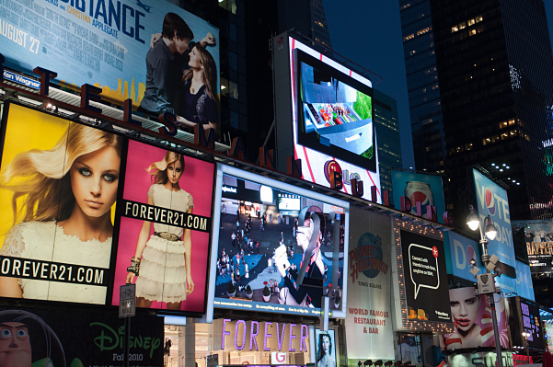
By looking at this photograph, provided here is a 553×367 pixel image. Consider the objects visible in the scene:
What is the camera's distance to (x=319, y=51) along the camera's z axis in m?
50.3

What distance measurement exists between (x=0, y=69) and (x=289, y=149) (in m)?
20.6

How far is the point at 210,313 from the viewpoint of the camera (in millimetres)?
35933

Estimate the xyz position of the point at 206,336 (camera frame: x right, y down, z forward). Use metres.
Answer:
(-4.59, 10.14, 40.62)

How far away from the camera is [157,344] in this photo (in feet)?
106

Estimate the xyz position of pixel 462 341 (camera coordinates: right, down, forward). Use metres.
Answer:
(20.36, 17.36, 64.54)

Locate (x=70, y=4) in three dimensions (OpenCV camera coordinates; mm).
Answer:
(-12318, -10790, 38243)

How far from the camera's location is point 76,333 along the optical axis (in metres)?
29.2

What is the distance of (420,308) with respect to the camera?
5338 cm

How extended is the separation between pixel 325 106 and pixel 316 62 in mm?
3610

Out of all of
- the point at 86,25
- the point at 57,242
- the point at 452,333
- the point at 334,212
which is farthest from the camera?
the point at 452,333

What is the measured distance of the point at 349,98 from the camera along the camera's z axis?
5204 centimetres

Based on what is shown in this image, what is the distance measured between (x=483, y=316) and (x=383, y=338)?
21.1m

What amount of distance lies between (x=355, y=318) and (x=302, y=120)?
1622cm

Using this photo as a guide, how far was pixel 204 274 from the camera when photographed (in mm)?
35772

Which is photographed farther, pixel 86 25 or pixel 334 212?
pixel 334 212

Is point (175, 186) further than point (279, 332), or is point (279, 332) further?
point (279, 332)

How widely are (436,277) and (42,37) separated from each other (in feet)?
128

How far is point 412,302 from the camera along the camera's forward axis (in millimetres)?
52733

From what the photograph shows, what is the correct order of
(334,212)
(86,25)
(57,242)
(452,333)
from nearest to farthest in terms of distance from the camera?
(57,242)
(86,25)
(334,212)
(452,333)

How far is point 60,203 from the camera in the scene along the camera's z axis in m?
30.4

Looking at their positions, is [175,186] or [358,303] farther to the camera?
[358,303]

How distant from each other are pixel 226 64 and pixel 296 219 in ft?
89.6
